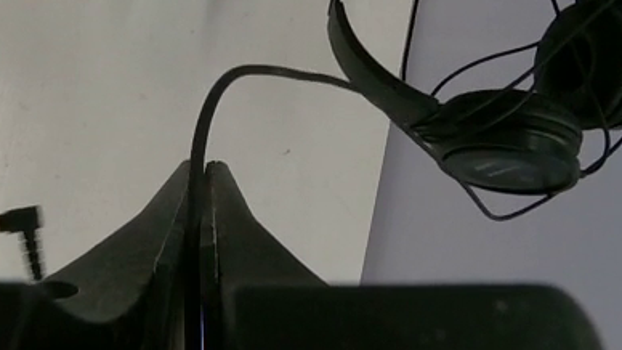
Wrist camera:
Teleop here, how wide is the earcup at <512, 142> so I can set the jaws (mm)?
71 millimeters

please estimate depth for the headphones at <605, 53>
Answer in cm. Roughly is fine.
32 centimeters

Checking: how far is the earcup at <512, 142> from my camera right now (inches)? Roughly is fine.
11 inches

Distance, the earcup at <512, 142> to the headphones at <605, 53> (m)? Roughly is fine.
0.08 meters

